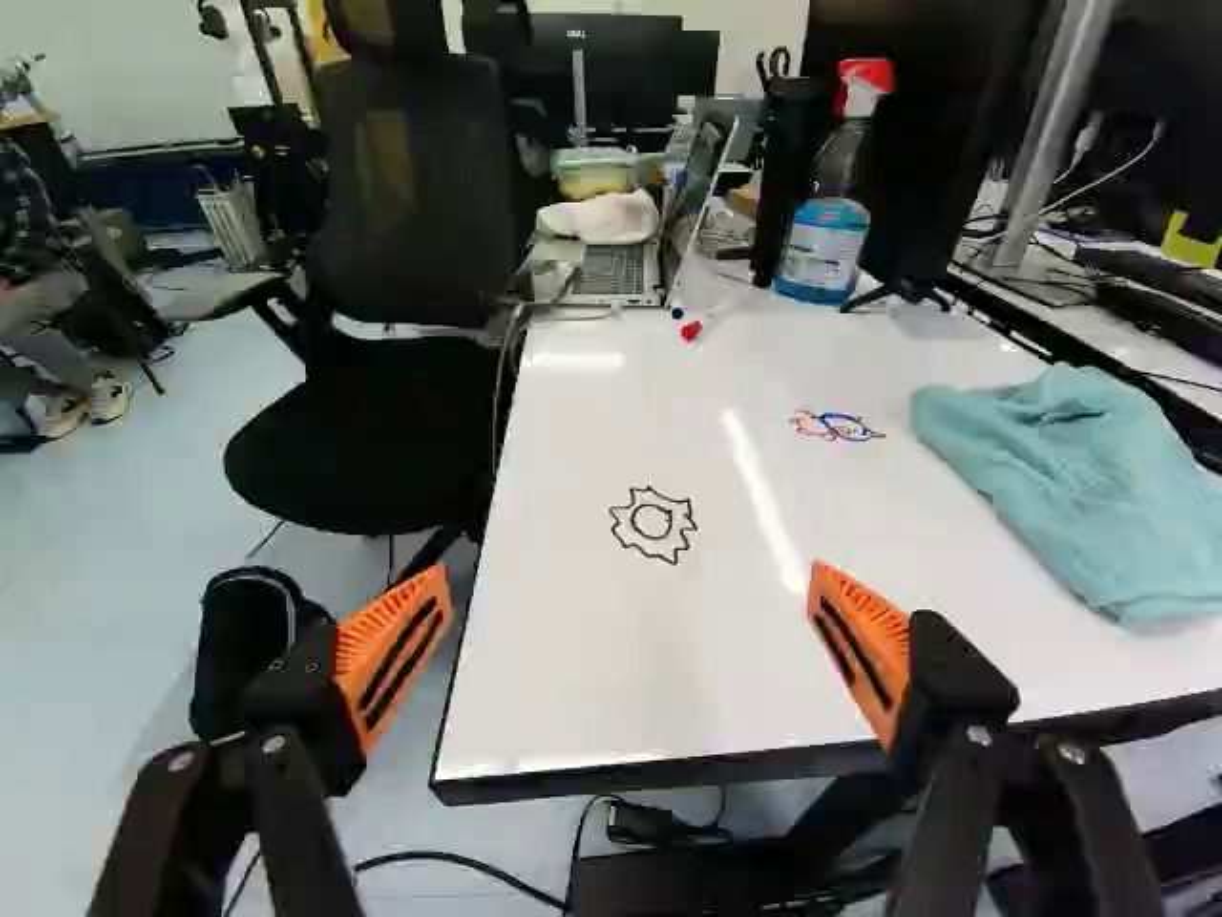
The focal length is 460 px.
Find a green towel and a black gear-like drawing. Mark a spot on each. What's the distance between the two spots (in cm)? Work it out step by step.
Green towel: pixel (1079, 488), depth ≈ 32.0 cm
Black gear-like drawing: pixel (653, 522), depth ≈ 32.0 cm
Gap across the image ≈ 30.6 cm
Depth gap = 32.0 − 32.0 = 0.0 cm
Distance = √(gap across the image² + depth gap²) = √(30.6² + 0.0²) = 30.6 cm
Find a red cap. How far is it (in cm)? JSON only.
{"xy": [692, 331], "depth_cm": 55.4}
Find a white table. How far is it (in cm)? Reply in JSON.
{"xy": [594, 709], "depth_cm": 22.0}
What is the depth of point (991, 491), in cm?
33.8
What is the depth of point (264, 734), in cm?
10.1
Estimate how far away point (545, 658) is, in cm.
24.2
